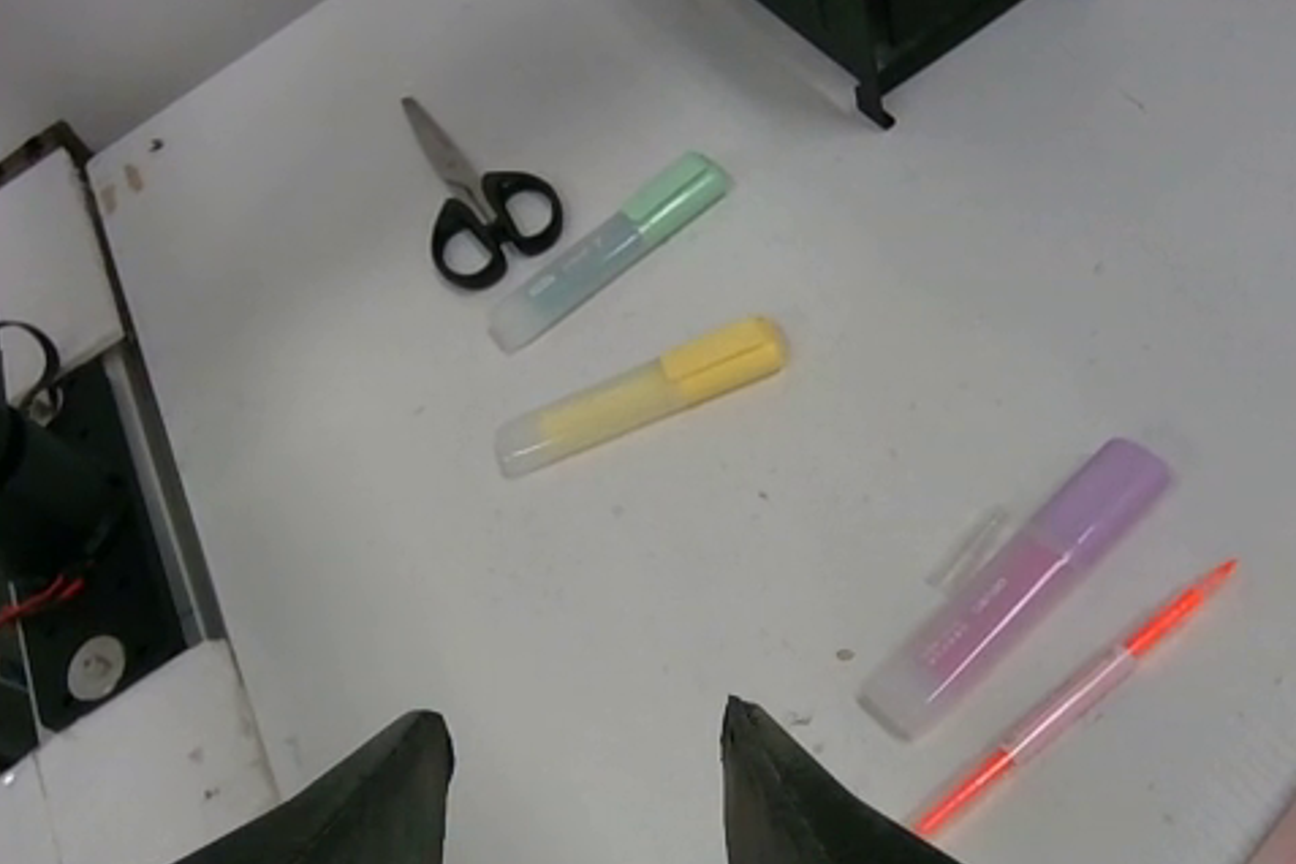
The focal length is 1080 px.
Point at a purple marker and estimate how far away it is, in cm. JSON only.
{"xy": [1017, 585], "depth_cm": 33.5}
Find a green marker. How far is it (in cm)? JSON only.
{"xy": [612, 251], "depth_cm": 45.8}
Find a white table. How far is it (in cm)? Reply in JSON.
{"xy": [563, 748], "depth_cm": 37.7}
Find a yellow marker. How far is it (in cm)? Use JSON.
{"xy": [639, 395], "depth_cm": 41.8}
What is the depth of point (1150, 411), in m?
0.36
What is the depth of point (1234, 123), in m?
0.40
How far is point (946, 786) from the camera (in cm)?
32.8
